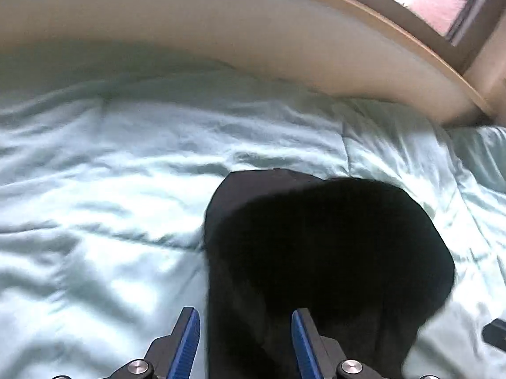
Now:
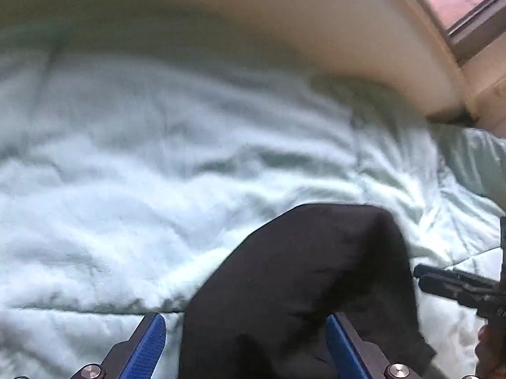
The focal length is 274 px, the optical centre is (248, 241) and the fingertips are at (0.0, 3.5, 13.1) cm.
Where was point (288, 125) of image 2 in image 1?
[274, 138]
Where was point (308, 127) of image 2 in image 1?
[294, 139]
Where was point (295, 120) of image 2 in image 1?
[281, 134]
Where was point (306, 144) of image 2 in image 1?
[291, 151]
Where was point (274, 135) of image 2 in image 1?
[261, 146]
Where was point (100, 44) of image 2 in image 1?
[137, 94]
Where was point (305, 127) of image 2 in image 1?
[291, 138]
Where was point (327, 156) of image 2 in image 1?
[313, 160]
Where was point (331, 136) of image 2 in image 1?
[319, 144]
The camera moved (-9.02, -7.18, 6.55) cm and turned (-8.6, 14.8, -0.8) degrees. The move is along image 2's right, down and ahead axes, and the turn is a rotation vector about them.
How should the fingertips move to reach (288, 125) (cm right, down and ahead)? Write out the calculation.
Same point in image 1: (274, 138)
Lens distortion: small
With the camera's turn undone = (274, 138) rotated by (8.6, -14.8, 0.8) degrees = (204, 86)
Shift in x = 204 - 288 = -84 px
Pixels from centre = 204 - 248 = -44 px
Depth = (focal length * move right - pixels from centre * move ahead) / shift = (274 * (-9.02) - (-44) * 6.55) / (-84) = (-2471.48 - (-288.2)) / (-84) = -2183.28 / (-84) = 26.0 cm
Right of the camera: about 4.0 cm
Down from the camera: about -11.9 cm
Offset = (right, down, depth) - fingertips = (4.0, -11.9, 26.0) - (0.0, 3.5, 13.1) = (4.0, -15.4, 12.9) cm
Between the fingers? no
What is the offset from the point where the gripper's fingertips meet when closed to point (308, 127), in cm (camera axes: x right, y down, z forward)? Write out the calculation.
Same point in image 1: (294, 139)
Lens distortion: significant, but it mostly cancels in the depth
With the camera's turn undone = (294, 139) rotated by (8.6, -14.8, 0.8) degrees = (225, 90)
Shift in x = 225 - 308 = -83 px
Pixels from centre = 225 - 248 = -23 px
Depth = (focal length * move right - pixels from centre * move ahead) / shift = (274 * (-9.02) - (-23) * 6.55) / (-83) = (-2471.48 - (-150.65)) / (-83) = -2320.83 / (-83) = 28.0 cm
Right of the camera: about 6.6 cm
Down from the camera: about -12.6 cm
Offset = (right, down, depth) - fingertips = (6.6, -12.6, 28.0) - (0.0, 3.5, 13.1) = (6.6, -16.1, 14.9) cm
Between the fingers? no
